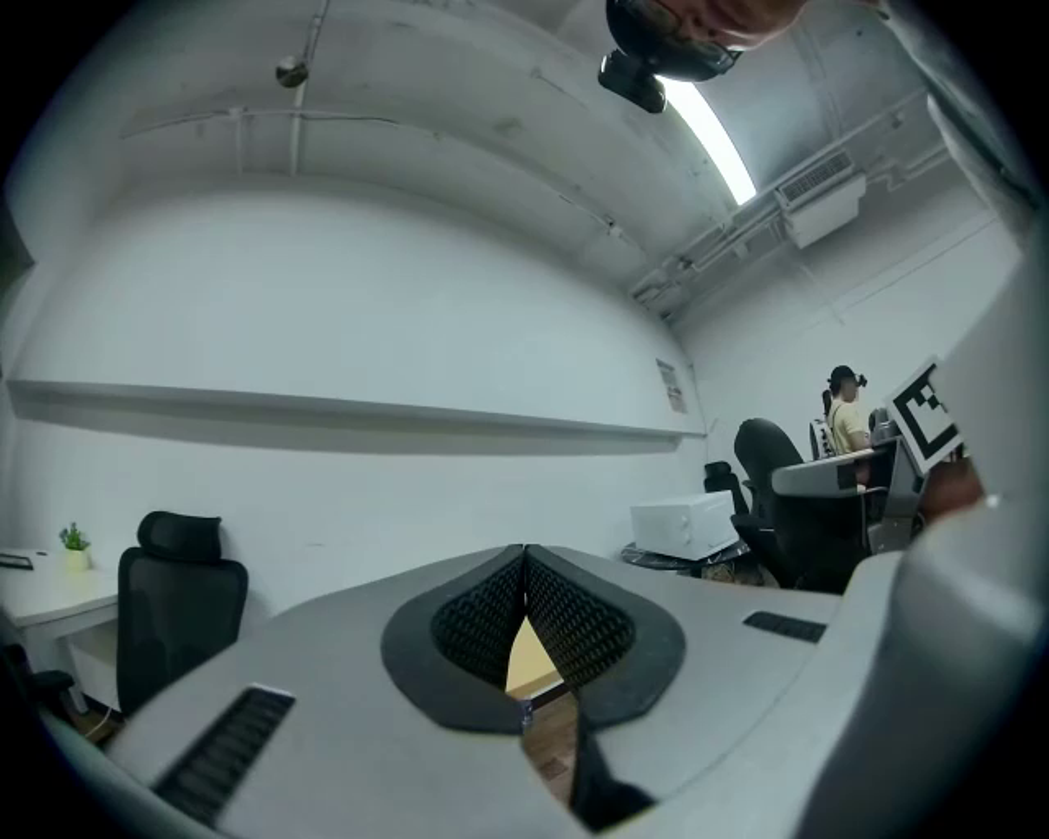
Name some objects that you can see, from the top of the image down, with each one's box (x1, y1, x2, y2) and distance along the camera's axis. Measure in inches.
1. black office chair: [703, 462, 749, 515], 84.2 in
2. white box: [631, 492, 739, 560], 34.1 in

